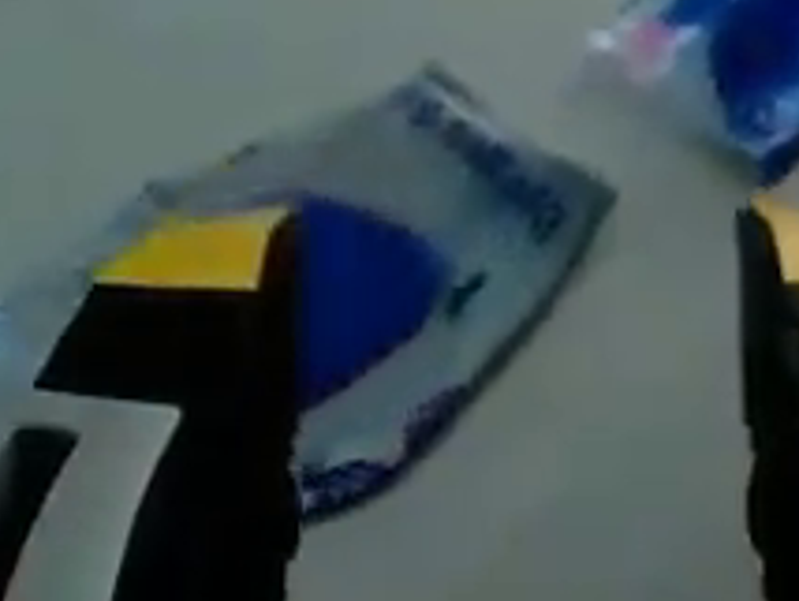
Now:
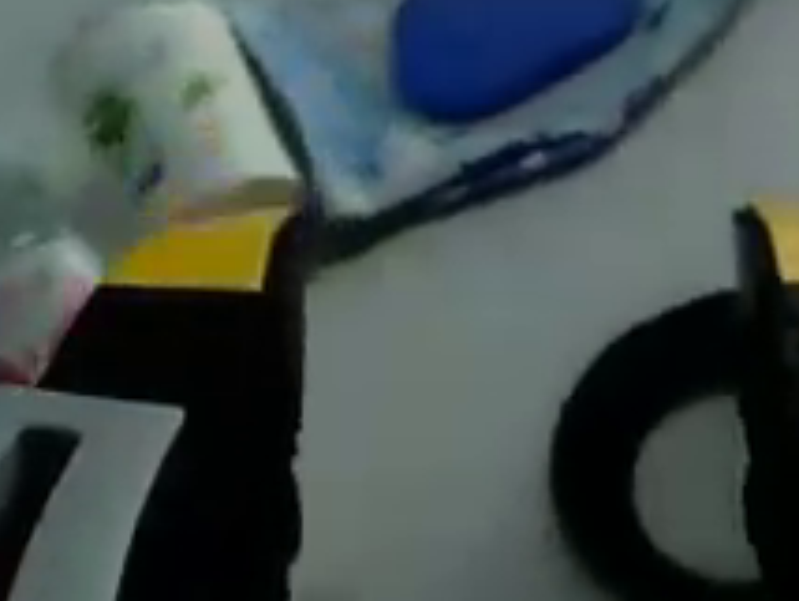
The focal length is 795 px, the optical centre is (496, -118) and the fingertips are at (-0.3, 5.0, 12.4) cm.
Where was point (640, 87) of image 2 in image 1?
[433, 399]
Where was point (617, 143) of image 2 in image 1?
[411, 466]
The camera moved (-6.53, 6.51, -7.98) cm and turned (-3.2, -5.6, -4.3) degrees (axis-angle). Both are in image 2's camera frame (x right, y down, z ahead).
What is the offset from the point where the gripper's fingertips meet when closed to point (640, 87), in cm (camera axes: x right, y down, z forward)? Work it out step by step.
Match in image 1: (433, 399)
Lens distortion: too large to triangulate
Depth by eye ≈ 29.2 cm
Right of the camera ≈ 5.5 cm
Down from the camera ≈ 7.8 cm
Offset = (right, down, depth) − fingertips = (5.5, 7.8, 29.2) − (-0.3, 5.0, 12.4) = (5.8, 2.8, 16.8) cm
Would the fingertips close on that exact spot? no
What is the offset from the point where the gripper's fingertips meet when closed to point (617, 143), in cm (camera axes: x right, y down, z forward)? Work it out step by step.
Match in image 1: (411, 466)
Lens distortion: too large to triangulate
Depth by eye ≈ 28.1 cm
Right of the camera ≈ 4.5 cm
Down from the camera ≈ 9.7 cm
Offset = (right, down, depth) − fingertips = (4.5, 9.7, 28.1) − (-0.3, 5.0, 12.4) = (4.8, 4.7, 15.7) cm
Would the fingertips close on that exact spot? no
